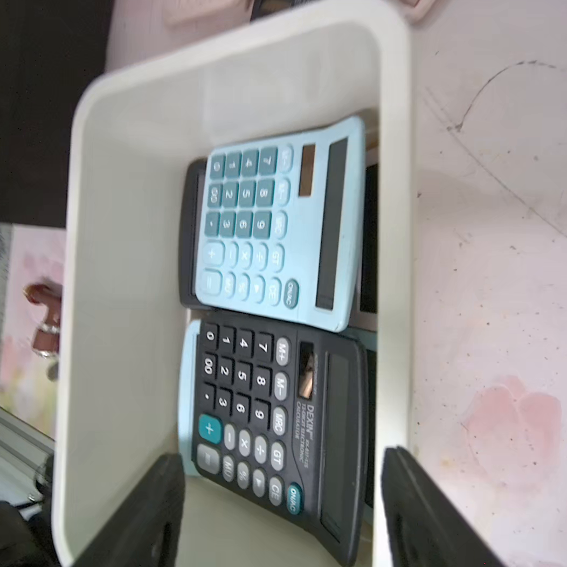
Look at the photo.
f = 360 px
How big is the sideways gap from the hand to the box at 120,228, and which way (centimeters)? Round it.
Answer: left by 12 cm
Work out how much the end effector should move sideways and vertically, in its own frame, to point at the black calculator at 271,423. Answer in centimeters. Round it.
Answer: left by 1 cm and down by 11 cm
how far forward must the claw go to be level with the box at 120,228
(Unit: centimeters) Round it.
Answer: 18 cm
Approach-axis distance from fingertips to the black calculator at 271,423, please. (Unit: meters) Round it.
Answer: 0.11 m
